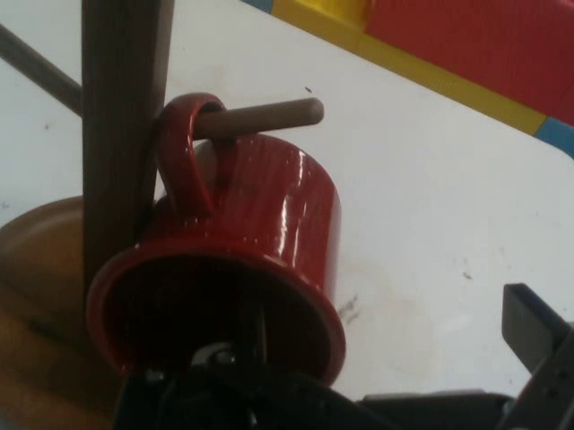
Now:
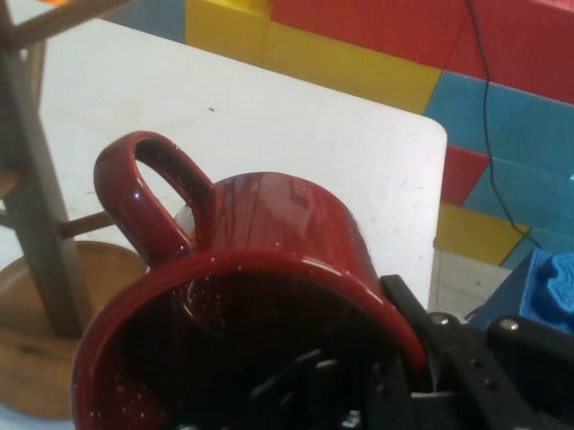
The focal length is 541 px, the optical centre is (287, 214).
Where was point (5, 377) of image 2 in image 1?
[0, 361]
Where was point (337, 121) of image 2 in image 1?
[453, 132]
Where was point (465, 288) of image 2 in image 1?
hidden
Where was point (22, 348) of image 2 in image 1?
[33, 324]
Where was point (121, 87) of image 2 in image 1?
[205, 47]
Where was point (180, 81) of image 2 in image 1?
[273, 55]
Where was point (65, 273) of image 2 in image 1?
[134, 209]
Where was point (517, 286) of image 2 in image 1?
out of view
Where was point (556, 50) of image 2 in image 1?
out of view
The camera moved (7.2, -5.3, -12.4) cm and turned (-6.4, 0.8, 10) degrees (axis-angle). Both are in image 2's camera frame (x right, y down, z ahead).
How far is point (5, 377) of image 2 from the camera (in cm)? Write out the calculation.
In image 1: (0, 361)
Lens distortion: small
Corrected for the turn = (0, 361) rotated by (6.4, -0.8, -10) degrees = (23, 346)
Parallax in y = 346 − 377 = -31 px
Pixels from centre = 346 − 214 = 132 px
Depth = (focal length × move down − pixels from centre × move ahead) / parallax = (541 × (-5.3) − 132 × (-12.4)) / (-31) = (-2867.3 − (-1636.8)) / (-31) = -1230.5 / (-31) = 39.7 cm
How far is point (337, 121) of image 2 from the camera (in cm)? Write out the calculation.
In image 1: (453, 132)
Lens distortion: small
Corrected for the turn = (453, 132) rotated by (6.4, -0.8, -10) degrees = (427, 42)
Parallax in x = 427 − 337 = 90 px
Pixels from centre = 427 − 287 = 140 px
Depth = (focal length × move right − pixels from centre × move ahead) / parallax = (541 × 7.2 − 140 × (-12.4)) / 90 = (3895.2 − (-1736)) / 90 = 5631.2 / 90 = 62.6 cm
